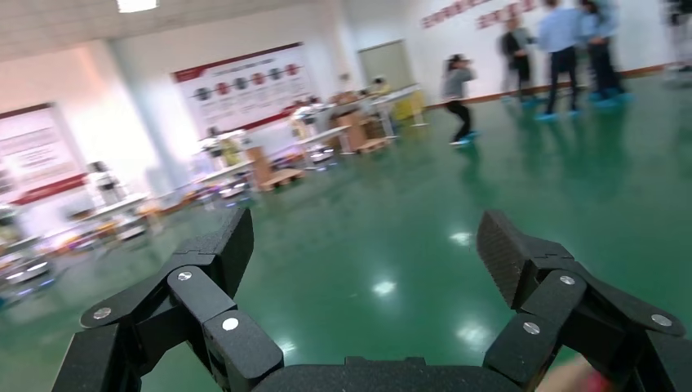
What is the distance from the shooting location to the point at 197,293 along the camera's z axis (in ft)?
0.33

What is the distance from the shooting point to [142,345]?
0.317 ft
